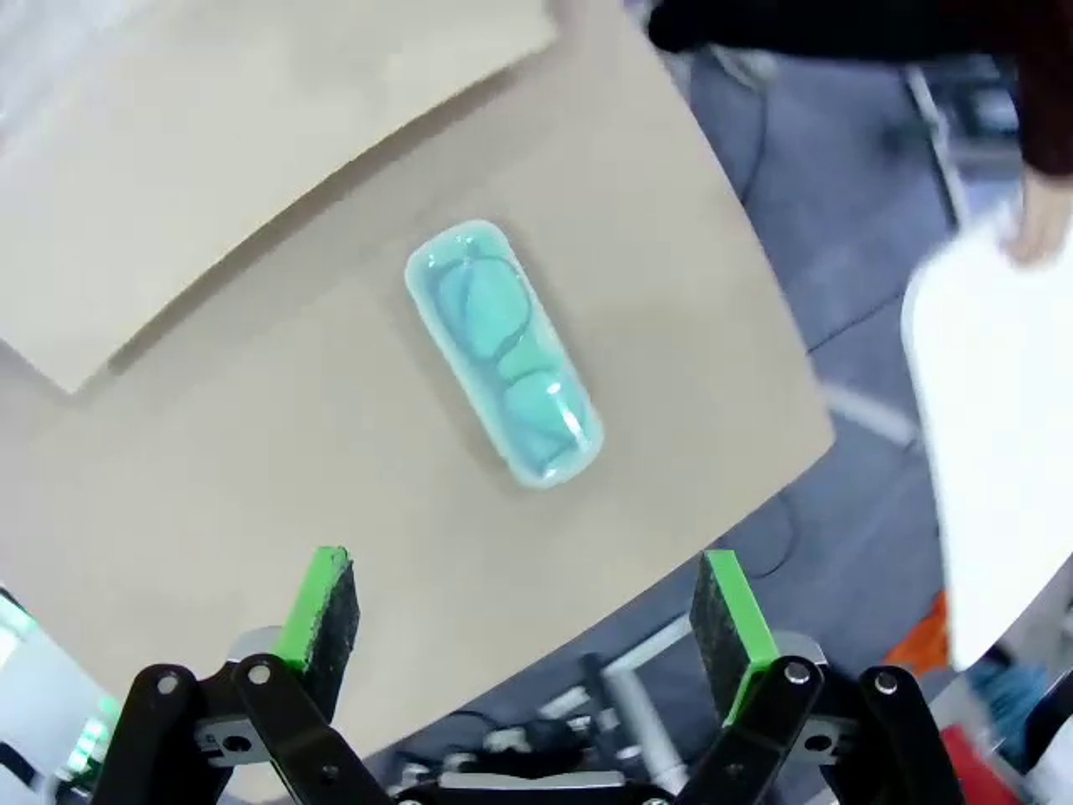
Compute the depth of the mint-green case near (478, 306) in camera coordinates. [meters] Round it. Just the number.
0.32
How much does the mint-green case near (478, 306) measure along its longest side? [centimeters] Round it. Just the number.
16
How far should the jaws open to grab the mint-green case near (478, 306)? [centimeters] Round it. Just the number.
6
